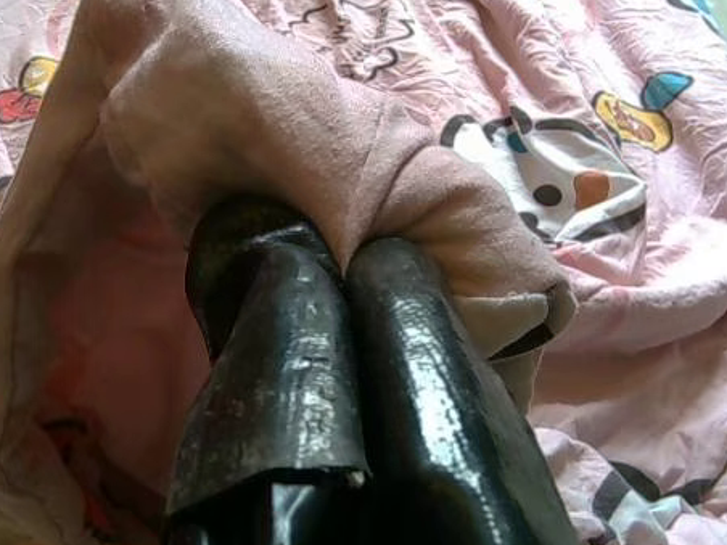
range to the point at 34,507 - 0.190 m
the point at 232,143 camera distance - 0.090 m
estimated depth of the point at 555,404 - 0.360 m
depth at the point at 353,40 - 0.594 m
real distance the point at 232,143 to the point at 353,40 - 0.542 m
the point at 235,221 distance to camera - 0.086 m
